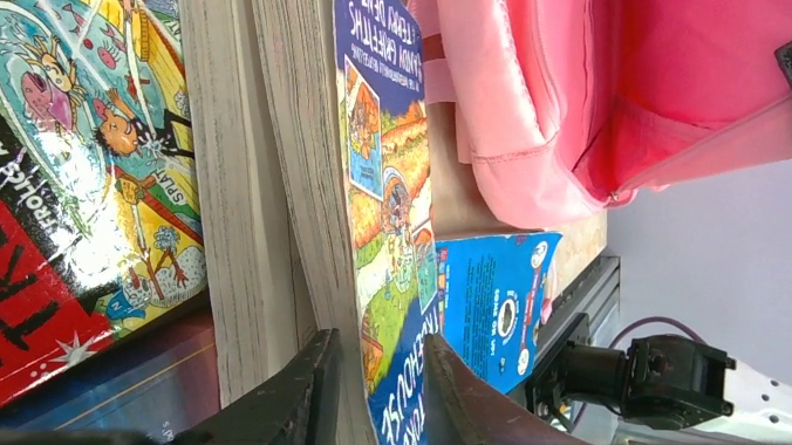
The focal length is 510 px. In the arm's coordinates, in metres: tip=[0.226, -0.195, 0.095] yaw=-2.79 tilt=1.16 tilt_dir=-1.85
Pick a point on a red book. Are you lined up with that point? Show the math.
Red book: pixel (40, 254)
Going straight down, the gripper lands at: (356, 343)
Gap right in the picture ≈ -0.067 m
Gap up in the picture ≈ 0.027 m
Picture right, in the arm's axes = (cos(yaw), sin(yaw)) = (cos(-2.79), sin(-2.79)) = (-0.939, -0.344)
Picture up, in the arm's axes = (-sin(yaw), cos(yaw)) = (0.344, -0.939)
Move = gap right * picture right + gap up * picture up = -0.067 * (-0.939, -0.344) + 0.027 * (0.344, -0.939) = (0.072, -0.002) m
New position = tip + move = (0.226, -0.195) + (0.072, -0.002) = (0.298, -0.197) m
Length of the move = sqrt(0.072^2 + (-0.002)^2) = 0.072 m
Lined up (within 0.02 m)? 0.072 >= 0.02, so no
